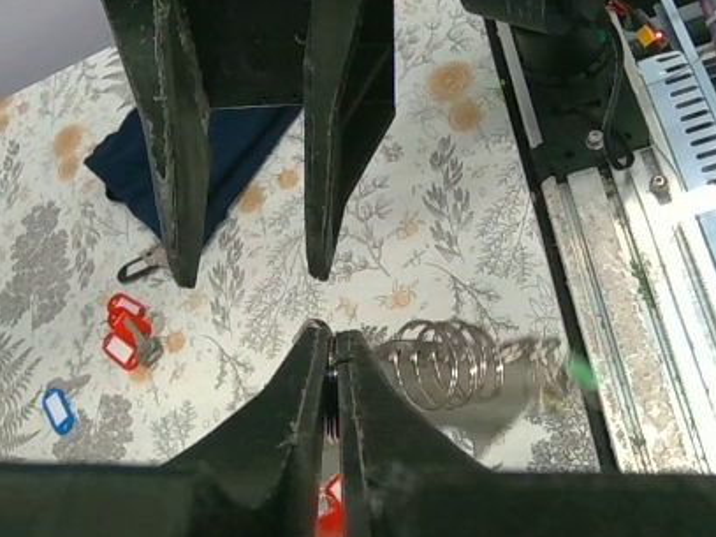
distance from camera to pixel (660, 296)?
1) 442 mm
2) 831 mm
1
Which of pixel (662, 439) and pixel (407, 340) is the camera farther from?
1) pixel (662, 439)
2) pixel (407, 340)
2
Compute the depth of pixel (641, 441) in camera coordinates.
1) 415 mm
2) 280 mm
1
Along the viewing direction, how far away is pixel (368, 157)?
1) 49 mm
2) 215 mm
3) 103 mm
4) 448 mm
2
